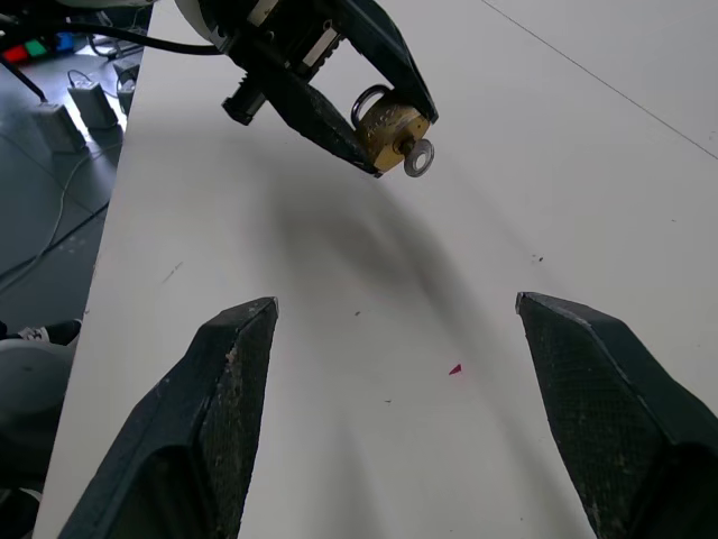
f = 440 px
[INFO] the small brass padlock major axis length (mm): 45
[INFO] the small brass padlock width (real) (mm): 26
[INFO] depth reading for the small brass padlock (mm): 175
